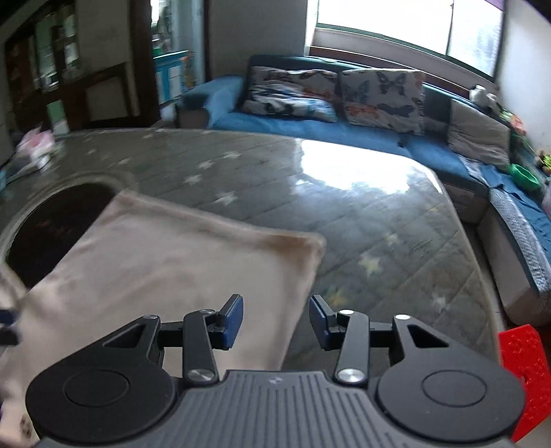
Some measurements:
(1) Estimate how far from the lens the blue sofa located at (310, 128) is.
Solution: That's 137.2 cm.
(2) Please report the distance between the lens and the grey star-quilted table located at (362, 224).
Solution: Roughly 30.3 cm from the viewpoint.
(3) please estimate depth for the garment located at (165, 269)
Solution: It's 23.5 cm away.
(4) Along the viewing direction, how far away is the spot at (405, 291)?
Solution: Around 23.4 cm.
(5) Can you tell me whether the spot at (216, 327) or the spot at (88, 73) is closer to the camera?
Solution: The nearer one is the spot at (216, 327).
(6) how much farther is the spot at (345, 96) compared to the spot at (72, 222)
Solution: Close to 126.5 cm.
